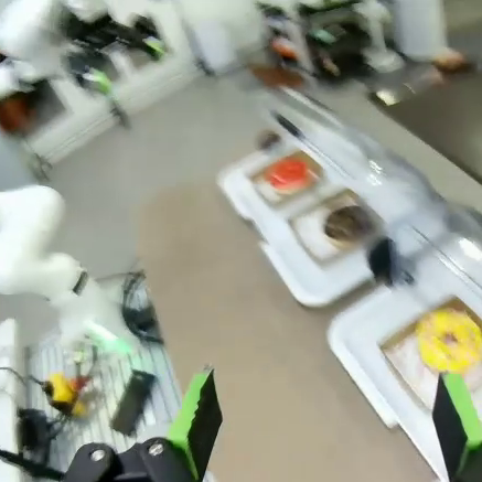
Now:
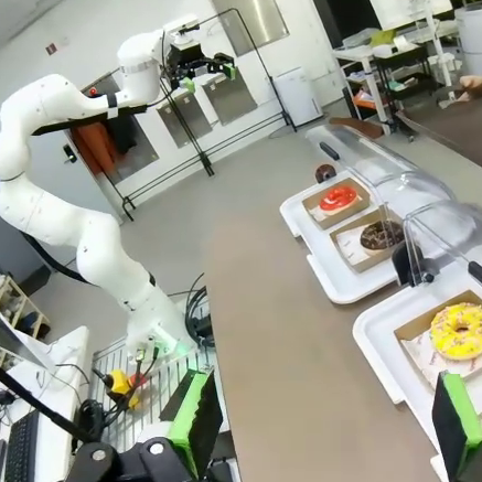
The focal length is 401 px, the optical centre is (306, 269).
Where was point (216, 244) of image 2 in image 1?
[151, 225]
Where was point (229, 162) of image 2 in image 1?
[147, 115]
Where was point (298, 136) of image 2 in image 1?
[219, 86]
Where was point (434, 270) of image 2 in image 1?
[412, 270]
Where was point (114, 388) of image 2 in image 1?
[56, 397]
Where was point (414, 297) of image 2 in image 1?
[393, 300]
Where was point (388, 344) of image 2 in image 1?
[371, 356]
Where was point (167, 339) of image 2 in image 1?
[105, 336]
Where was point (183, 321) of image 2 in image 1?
[120, 313]
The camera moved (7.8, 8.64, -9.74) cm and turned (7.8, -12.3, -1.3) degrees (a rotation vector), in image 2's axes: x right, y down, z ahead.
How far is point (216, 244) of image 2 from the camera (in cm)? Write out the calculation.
In image 1: (151, 225)
Lens distortion: too large to triangulate
Estimated depth ≈ 107.7 cm
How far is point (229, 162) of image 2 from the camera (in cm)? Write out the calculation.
In image 1: (147, 115)
Lens distortion: too large to triangulate
Estimated depth ≈ 387.8 cm
